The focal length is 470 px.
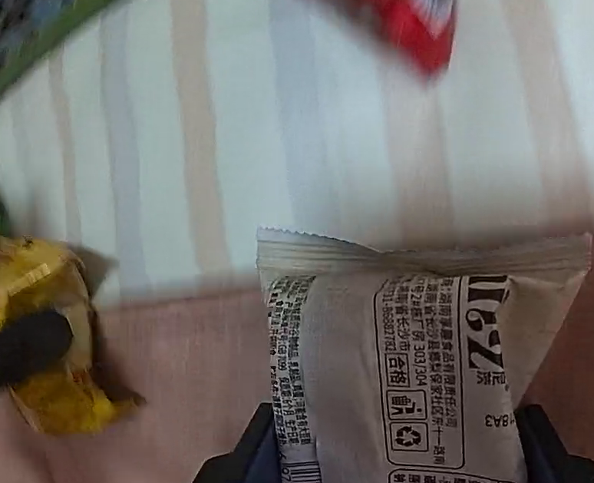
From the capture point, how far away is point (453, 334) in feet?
0.28

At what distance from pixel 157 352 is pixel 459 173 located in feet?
0.37

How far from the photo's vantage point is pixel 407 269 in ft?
0.35

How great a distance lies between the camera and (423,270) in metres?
0.11

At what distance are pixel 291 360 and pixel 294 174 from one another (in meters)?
0.05

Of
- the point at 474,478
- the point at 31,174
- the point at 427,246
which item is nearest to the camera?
the point at 474,478

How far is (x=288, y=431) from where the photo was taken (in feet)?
0.33

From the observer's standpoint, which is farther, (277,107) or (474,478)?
(277,107)

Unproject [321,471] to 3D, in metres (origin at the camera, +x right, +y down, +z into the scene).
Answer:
(0.004, 0.051, 0.097)

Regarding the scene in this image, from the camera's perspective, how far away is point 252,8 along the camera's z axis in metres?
0.13

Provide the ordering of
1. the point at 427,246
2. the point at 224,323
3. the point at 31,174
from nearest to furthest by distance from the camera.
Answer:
the point at 427,246 → the point at 224,323 → the point at 31,174

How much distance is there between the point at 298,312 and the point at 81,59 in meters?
0.15

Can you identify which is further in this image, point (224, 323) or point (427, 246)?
point (224, 323)

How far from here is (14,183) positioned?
0.658ft

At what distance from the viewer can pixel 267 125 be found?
128 mm

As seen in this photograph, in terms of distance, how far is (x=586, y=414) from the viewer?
0.10 meters

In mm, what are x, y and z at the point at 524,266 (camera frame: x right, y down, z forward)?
(48, 5, 94)

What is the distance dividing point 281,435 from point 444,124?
8.2cm

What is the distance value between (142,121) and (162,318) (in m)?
0.07

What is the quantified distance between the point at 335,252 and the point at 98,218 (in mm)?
96

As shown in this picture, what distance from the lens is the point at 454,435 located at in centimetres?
8.5

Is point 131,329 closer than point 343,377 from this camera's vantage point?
No

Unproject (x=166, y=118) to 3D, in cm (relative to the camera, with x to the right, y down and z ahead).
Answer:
(-4.3, -3.9, 14.5)
